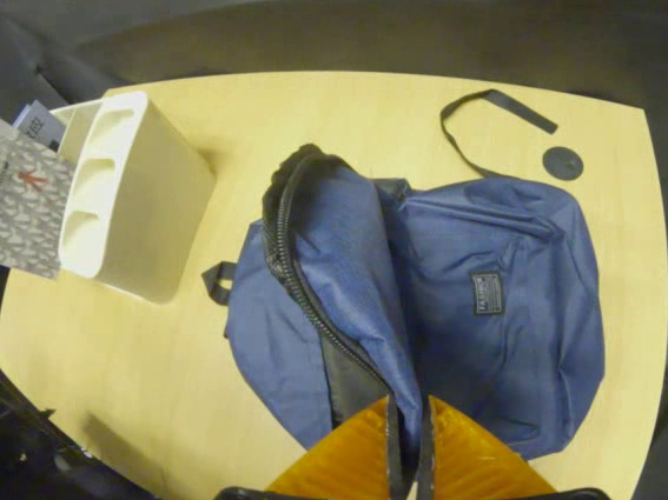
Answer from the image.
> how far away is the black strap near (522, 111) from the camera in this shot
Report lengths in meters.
0.457
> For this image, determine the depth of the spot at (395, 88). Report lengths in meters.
0.532
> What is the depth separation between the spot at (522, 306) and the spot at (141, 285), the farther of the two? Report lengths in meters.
0.105
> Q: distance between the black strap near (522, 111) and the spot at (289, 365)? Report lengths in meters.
0.489
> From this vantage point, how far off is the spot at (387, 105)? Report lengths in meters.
0.523
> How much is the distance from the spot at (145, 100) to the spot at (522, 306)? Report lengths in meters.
0.491
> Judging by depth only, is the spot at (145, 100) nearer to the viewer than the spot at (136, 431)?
Yep
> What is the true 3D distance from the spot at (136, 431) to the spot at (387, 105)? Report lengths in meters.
0.670
